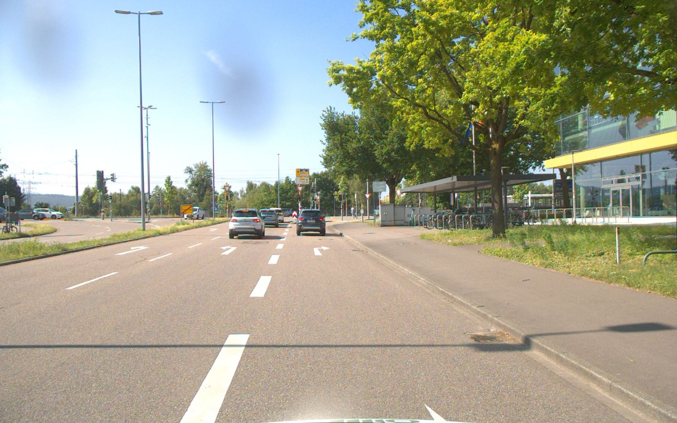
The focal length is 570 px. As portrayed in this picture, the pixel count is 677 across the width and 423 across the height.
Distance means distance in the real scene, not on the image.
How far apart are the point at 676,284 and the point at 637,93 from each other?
492cm

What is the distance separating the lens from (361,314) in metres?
8.55

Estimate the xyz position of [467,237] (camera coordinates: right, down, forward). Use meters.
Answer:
(5.19, 1.20, 23.96)

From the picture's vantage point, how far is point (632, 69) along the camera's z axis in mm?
13620

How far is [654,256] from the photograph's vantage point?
13.6 m

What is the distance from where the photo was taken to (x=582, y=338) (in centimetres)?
639

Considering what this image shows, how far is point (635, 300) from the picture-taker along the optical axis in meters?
8.48

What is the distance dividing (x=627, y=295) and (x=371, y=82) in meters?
14.3

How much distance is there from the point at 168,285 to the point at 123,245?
45.6ft

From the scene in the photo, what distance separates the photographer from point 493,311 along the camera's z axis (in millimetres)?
8220

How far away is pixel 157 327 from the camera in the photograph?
7.43m

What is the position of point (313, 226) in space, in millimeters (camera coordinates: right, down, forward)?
(-1746, 1035, 33074)

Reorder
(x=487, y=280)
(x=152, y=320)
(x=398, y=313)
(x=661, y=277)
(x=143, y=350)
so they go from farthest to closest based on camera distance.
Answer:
(x=487, y=280) > (x=661, y=277) > (x=398, y=313) > (x=152, y=320) > (x=143, y=350)

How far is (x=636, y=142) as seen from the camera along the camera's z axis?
3907cm

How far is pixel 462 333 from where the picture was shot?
7234mm

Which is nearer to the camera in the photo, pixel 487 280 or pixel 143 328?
pixel 143 328

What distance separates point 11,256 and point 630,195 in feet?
130

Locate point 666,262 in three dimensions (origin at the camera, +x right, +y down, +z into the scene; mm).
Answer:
(6381, 1022, 11267)

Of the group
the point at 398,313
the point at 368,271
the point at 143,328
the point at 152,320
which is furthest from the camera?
the point at 368,271

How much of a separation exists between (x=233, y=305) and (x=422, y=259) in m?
8.18

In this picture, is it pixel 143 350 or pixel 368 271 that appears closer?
pixel 143 350

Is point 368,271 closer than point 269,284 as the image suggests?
No

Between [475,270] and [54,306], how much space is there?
8.73 metres
